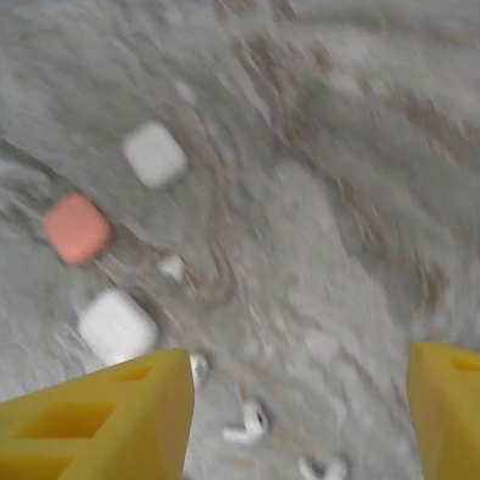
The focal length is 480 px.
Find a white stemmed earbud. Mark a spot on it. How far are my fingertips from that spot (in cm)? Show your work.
Where the fingertips would meet: pixel (299, 367), depth ~ 9.3 cm
White stemmed earbud: pixel (247, 434), depth ~ 30.8 cm
Ahead = object depth - fingertip depth = 30.8 - 9.3 = 21.5 cm
Right of the fingertips ~ -3.1 cm
Down from the fingertips ~ 12.5 cm
Distance = sqrt(ahead**2 + right**2 + down**2) = sqrt(21.5**2 + (-3.1)**2 + 12.5**2) = 25.1 cm
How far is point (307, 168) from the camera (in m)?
0.401
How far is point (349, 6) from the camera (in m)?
0.481
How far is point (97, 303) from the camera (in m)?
0.357
